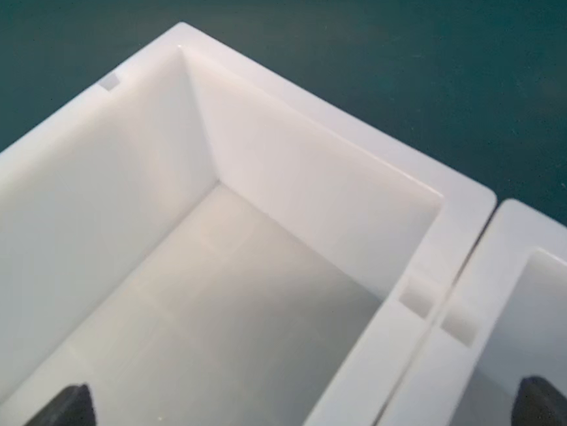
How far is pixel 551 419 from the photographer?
8.7 centimetres

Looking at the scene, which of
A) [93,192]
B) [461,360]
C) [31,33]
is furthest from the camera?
[31,33]

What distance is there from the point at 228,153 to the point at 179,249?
44 mm

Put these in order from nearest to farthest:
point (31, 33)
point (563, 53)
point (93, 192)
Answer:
point (93, 192), point (563, 53), point (31, 33)

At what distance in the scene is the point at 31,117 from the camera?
24.3cm

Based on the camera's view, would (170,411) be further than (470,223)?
Yes

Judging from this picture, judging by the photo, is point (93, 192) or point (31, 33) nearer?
point (93, 192)

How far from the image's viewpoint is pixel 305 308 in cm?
17.7

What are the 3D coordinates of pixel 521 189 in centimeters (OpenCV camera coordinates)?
(11.0, -1.1, 20.3)

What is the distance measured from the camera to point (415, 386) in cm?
9.1

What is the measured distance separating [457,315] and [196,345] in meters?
0.105

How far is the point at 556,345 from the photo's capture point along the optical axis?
0.128 meters

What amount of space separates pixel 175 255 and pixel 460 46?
199 millimetres

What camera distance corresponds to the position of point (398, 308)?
100 mm

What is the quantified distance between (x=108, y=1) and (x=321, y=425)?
301 mm

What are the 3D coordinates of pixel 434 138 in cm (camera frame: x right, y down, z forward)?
(7.7, -3.7, 22.0)

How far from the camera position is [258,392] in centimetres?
16.3

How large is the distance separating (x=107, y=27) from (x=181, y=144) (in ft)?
0.528

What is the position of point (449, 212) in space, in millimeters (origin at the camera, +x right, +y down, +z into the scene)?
(42, -1, 111)

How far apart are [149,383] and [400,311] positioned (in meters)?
0.106

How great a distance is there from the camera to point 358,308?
6.89 inches

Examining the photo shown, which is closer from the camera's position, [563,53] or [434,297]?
[434,297]

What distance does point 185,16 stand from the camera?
28.2 cm
